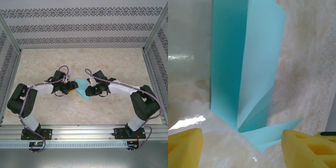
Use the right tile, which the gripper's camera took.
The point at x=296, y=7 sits 7.2 in from the camera.
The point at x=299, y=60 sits 9.1 in from the camera.
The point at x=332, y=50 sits 14.7 in from the camera.
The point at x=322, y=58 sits 12.8 in from the camera.
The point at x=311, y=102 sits 13.7 in from the camera.
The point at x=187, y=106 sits 3.9 in from the camera.
